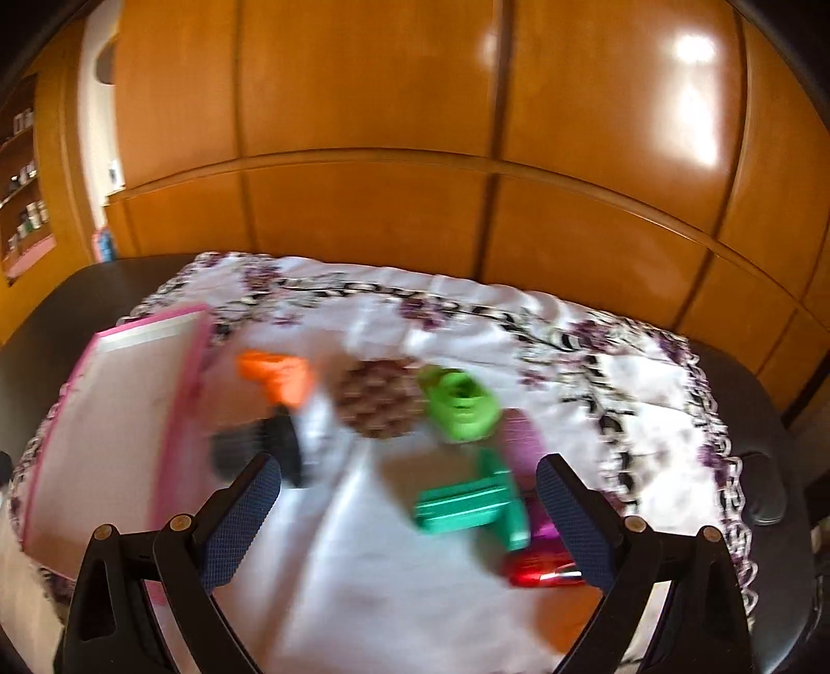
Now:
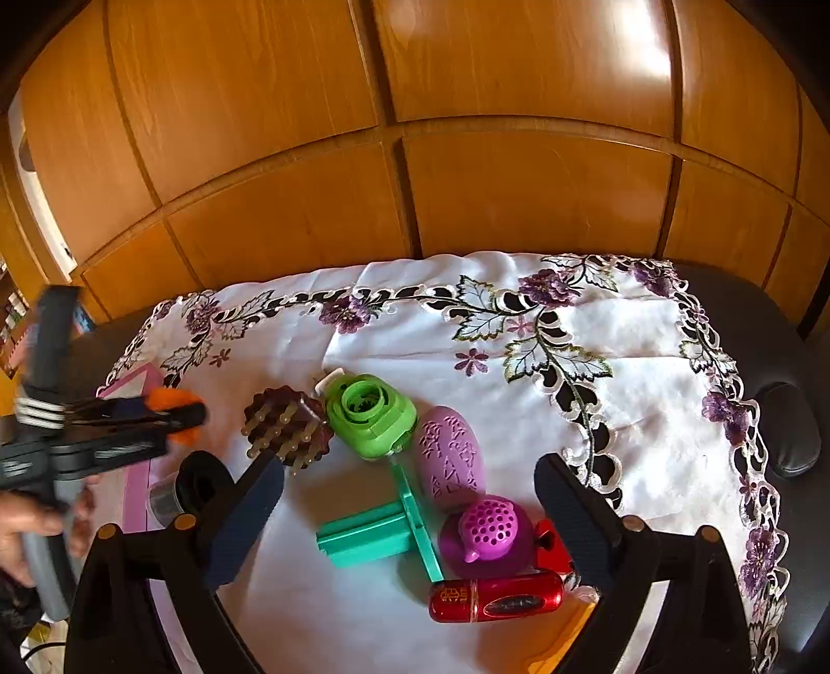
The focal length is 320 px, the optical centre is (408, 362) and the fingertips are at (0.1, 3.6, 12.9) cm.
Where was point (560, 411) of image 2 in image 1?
[597, 434]
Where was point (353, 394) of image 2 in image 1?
[452, 382]
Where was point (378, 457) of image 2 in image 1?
[467, 440]
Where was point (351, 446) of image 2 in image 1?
[445, 427]
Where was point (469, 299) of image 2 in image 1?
[530, 329]
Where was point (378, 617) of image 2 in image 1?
[451, 583]
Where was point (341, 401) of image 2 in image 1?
[437, 385]
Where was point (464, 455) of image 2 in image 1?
[538, 449]
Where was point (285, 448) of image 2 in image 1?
[378, 417]
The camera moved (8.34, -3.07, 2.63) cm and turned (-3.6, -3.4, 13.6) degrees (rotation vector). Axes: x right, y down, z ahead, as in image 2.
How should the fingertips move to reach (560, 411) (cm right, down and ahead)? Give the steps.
Match in image 1: (597, 434)
Lens distortion: too large to triangulate
Estimated depth: about 21.3 cm
Right of the camera: about 11.1 cm
Down from the camera: about 3.6 cm
Offset = (right, down, depth) - fingertips = (11.1, 3.6, 21.3) - (0.1, 3.6, 12.9) = (11.0, 0.0, 8.4) cm
Would closing now pinch that exact spot? no
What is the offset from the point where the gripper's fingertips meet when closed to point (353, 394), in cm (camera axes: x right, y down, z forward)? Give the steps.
Match in image 1: (452, 382)
Lens distortion: small
With the camera's turn undone = (452, 382) rotated by (3.6, 3.4, -13.6) degrees = (472, 349)
Disparity in x = 472 - 353 = 119 px
Pixels from centre = 472 - 408 = 64 px
Depth = (focal length * move right - pixels from centre * move ahead) / disparity = (320 * 8.34 - 64 * 2.63) / 119 = (2668.8 - 168.32) / 119 = 2500.48 / 119 = 21.0 cm
Right of the camera = (x - centre x) * depth / focal length = (353 - 408) * 21.0 / 320 = -3.6 cm
Down from the camera = (y - centre y) * depth / focal length = (394 - 362) * 21.0 / 320 = 2.1 cm
Offset = (right, down, depth) - fingertips = (-3.6, 2.1, 21.0) - (0.1, 3.6, 12.9) = (-3.7, -1.5, 8.1) cm
Would closing now pinch that exact spot? no
